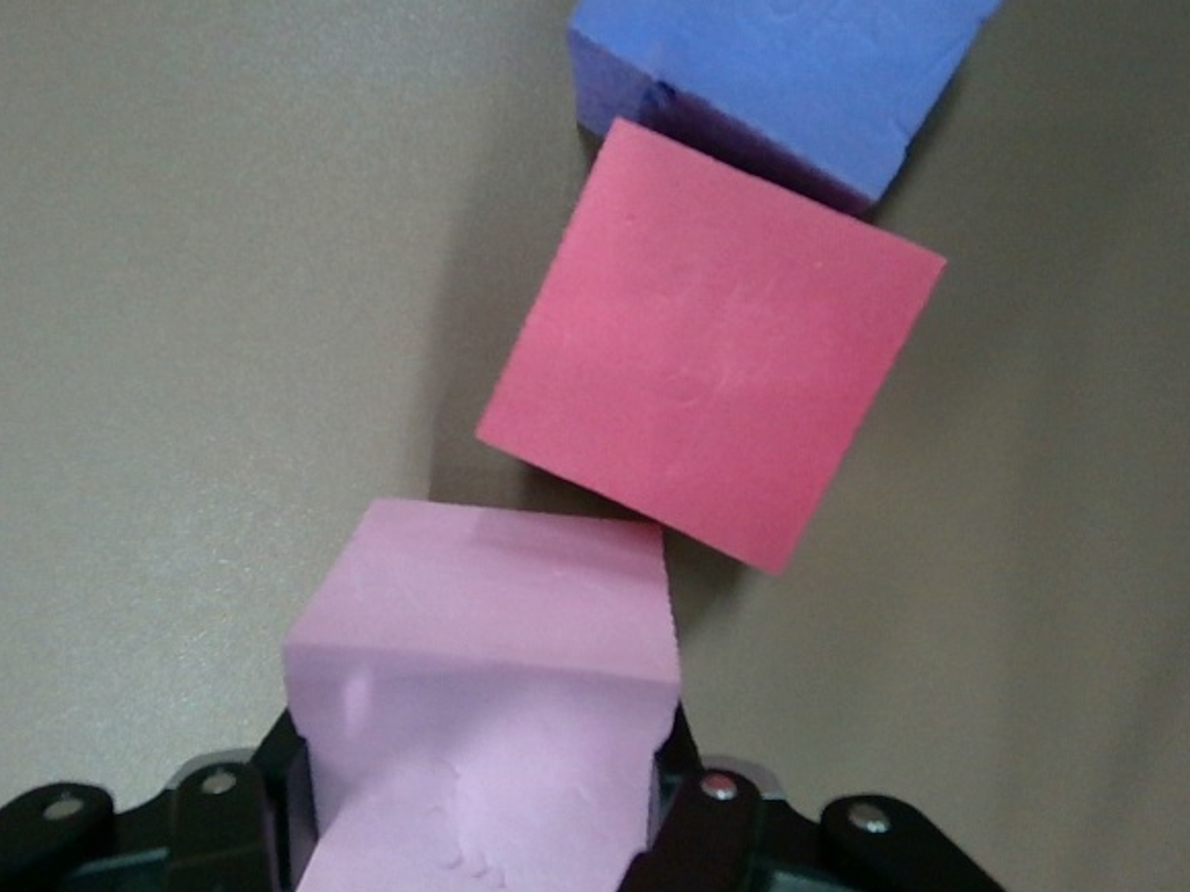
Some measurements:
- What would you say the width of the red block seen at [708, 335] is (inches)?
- From the image, the width of the red block seen at [708, 335] is estimated at 2.3 in.
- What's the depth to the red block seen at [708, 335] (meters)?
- The depth of the red block seen at [708, 335] is 0.135 m.
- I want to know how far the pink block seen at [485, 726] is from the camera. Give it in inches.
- The range from the camera to the pink block seen at [485, 726] is 5.2 in.
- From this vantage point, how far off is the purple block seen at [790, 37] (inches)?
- From the viewpoint of this photo, the purple block seen at [790, 37] is 5.0 in away.
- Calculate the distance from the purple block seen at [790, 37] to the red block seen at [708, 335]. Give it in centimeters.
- The Euclidean distance from the purple block seen at [790, 37] to the red block seen at [708, 335] measures 4.9 cm.
